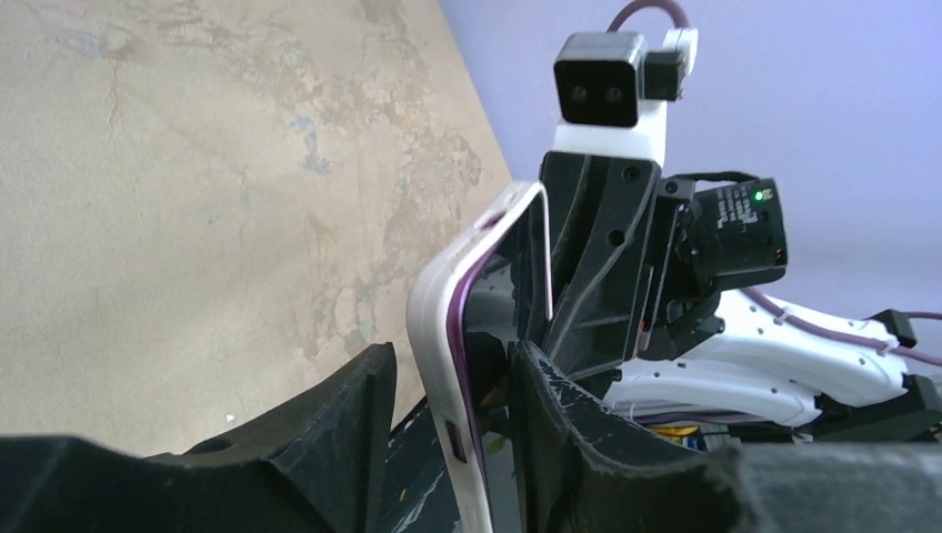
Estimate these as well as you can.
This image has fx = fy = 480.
How close are the fingertips to the phone at (456,291), distance-wise (cm)?
Roughly 3.7 centimeters.
